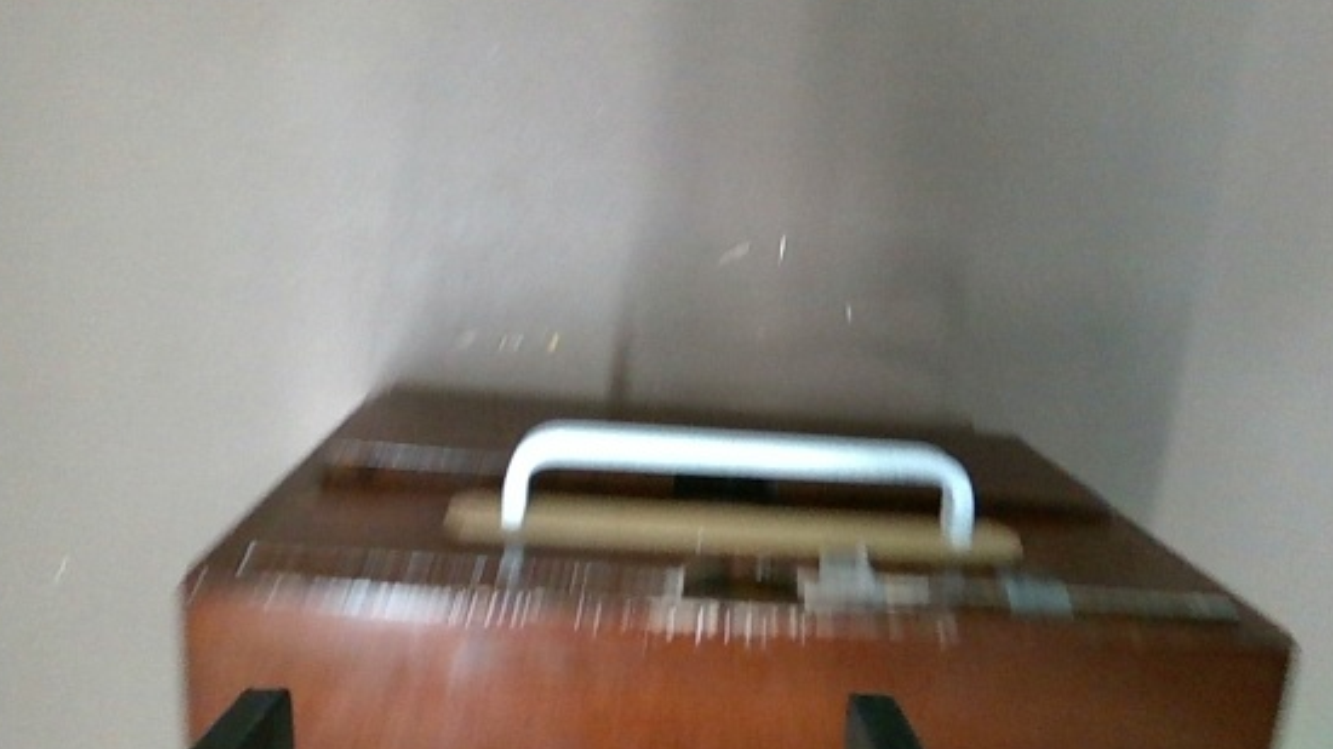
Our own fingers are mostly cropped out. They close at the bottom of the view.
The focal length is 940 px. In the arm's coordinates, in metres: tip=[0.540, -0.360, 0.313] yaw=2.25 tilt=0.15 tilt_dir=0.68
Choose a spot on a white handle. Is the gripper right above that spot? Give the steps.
White handle: pixel (565, 442)
Where the gripper would land: (599, 434)
Error right in the image ≈ -0.011 m
Error up in the image ≈ -0.003 m
Image right, in the arm's axes = (cos(yaw), sin(yaw)) = (cos(2.25), sin(2.25)) = (-0.628, 0.778)
Image up, in the arm's axes = (-sin(yaw), cos(yaw)) = (-0.778, -0.628)
Move = error right × image right + error up × image up = -0.011 × (-0.628, 0.778) + (-0.003) × (-0.778, -0.628) = (0.009, -0.007) m
Target = tip + move = (0.540, -0.360) + (0.009, -0.007) = (0.549, -0.367) m
Length of the move = √(0.009² + (-0.007)²) = 0.011 m
Lined up (within 0.02 m)? 0.011 < 0.02, so yes
